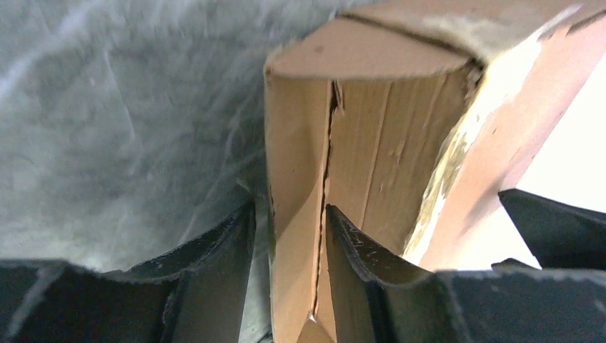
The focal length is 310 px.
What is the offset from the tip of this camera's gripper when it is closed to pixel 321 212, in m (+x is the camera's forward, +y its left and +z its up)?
(0.020, -0.016, -0.004)

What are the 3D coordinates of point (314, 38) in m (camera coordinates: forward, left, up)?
(0.106, -0.004, 0.046)

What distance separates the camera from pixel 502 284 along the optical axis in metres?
0.033

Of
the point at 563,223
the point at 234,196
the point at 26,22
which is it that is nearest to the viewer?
the point at 26,22

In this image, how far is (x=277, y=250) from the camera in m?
0.158

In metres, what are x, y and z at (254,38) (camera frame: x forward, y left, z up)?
(0.105, 0.016, 0.046)

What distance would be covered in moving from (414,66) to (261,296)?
0.583 ft

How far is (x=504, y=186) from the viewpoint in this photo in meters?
0.220

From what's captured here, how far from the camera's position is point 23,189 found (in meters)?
0.085

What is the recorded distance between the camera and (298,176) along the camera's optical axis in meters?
0.138

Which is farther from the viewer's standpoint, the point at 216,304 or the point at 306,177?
the point at 306,177

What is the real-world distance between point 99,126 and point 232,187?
0.193 feet

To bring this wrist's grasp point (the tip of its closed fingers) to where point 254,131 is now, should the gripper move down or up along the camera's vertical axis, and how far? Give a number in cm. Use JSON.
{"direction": "up", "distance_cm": 3.5}

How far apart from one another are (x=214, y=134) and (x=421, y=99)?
0.074 m

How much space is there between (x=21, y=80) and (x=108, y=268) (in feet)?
0.242

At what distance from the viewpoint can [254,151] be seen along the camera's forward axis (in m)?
0.133

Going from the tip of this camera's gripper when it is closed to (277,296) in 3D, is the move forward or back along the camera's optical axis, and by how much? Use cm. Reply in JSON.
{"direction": "forward", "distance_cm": 3.7}

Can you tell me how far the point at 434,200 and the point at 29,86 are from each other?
0.132m

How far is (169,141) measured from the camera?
0.105m

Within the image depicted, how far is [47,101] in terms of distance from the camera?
78 mm

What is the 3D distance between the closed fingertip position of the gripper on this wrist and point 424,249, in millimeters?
71

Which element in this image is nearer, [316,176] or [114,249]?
[114,249]

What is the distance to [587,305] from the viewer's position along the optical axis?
3.2 centimetres

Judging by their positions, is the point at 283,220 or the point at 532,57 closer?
the point at 532,57

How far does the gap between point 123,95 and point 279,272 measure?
121 millimetres

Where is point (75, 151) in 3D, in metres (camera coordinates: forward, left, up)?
(0.088, 0.065, 0.006)

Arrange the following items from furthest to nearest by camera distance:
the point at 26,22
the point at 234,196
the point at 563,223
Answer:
the point at 563,223
the point at 234,196
the point at 26,22
